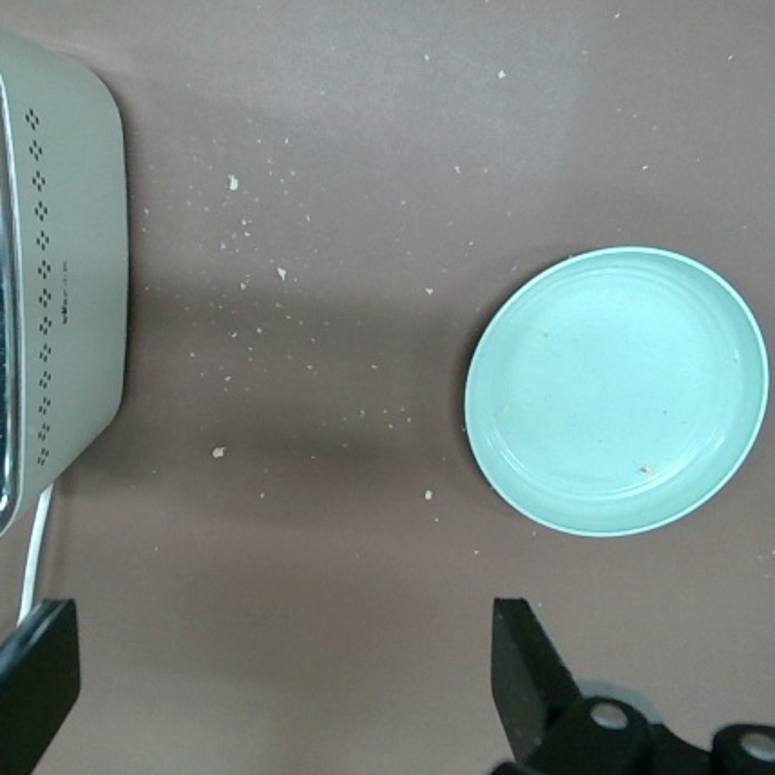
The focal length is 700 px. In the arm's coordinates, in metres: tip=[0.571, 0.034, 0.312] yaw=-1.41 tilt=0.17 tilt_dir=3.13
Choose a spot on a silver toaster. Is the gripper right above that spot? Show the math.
Silver toaster: at (46, 268)
Going straight down, the gripper lands at: (329, 320)
Offset right in the picture ≈ -0.123 m
Offset up in the picture ≈ 0.058 m
Picture right, in the arm's axes = (cos(yaw), sin(yaw)) = (cos(-1.41), sin(-1.41)) = (0.160, -0.987)
Picture up, in the arm's axes = (-sin(yaw), cos(yaw)) = (0.987, 0.160)
Move = offset right × picture right + offset up × picture up = -0.123 × (0.160, -0.987) + 0.058 × (0.987, 0.160) = (0.038, 0.131) m
Target = tip + move = (0.571, 0.034) + (0.038, 0.131) = (0.609, 0.165) m
Length of the move = √(0.038² + 0.131²) = 0.136 m
Lined up (within 0.02 m)? 0.136 ≥ 0.02, so no
